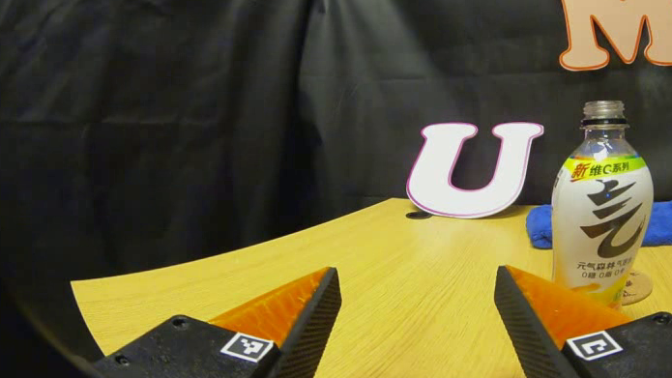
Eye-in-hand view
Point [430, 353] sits 8.8 inches from the camera.
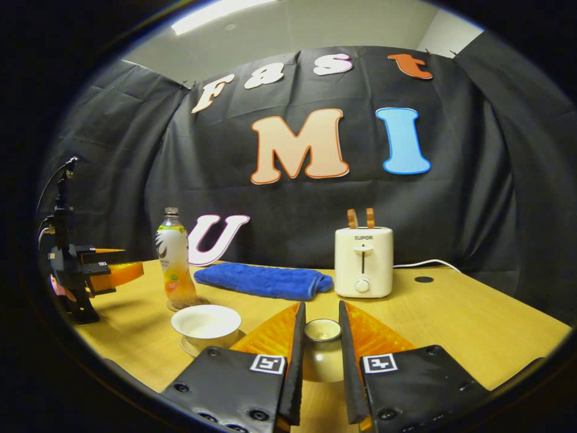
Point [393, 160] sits 22.0 inches from the camera.
